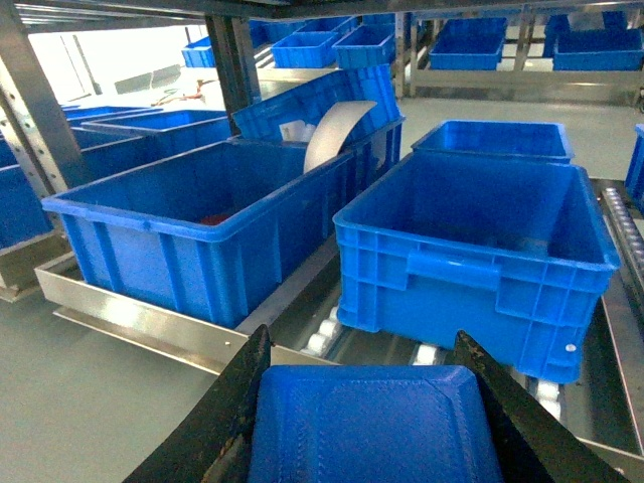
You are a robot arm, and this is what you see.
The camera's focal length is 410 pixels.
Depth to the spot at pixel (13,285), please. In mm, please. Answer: 828 millimeters
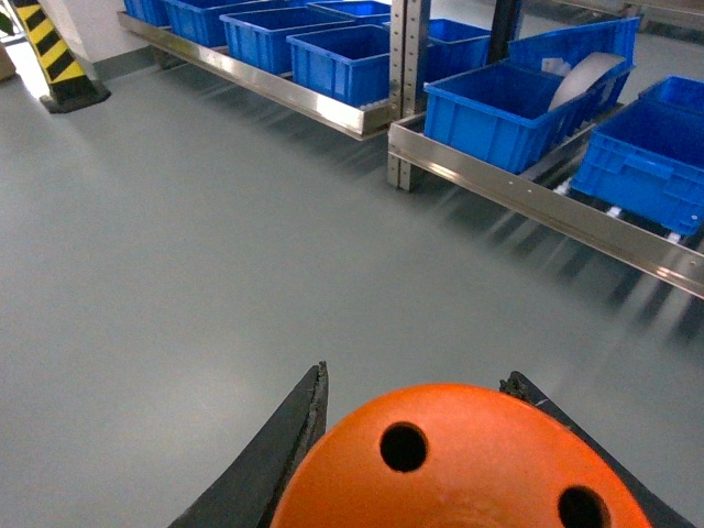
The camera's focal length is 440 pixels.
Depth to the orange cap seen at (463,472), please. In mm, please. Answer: 68 millimeters
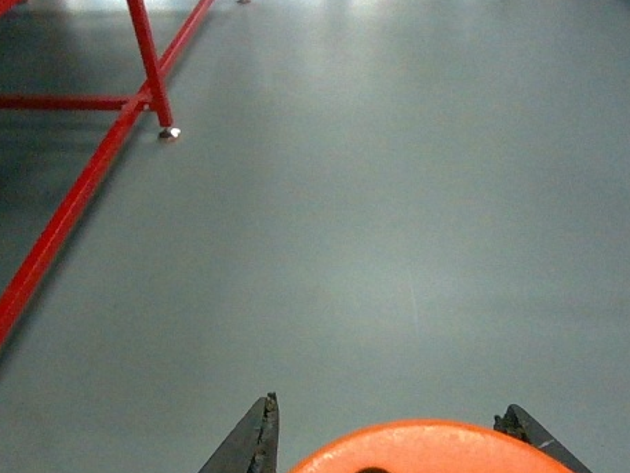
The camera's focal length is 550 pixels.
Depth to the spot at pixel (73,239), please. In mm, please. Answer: 1636 millimeters
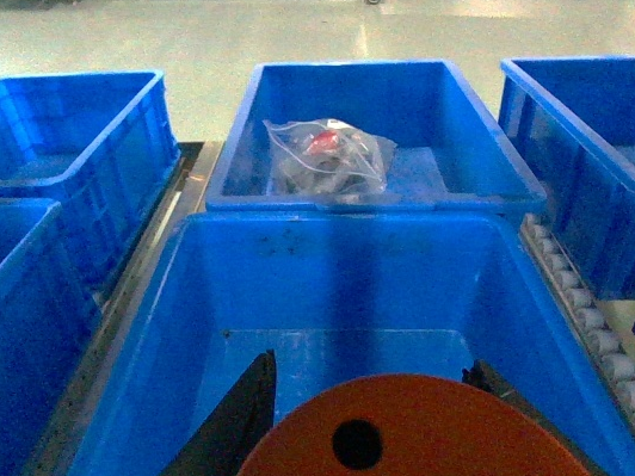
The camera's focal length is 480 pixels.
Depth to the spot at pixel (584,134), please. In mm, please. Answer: 596 millimeters
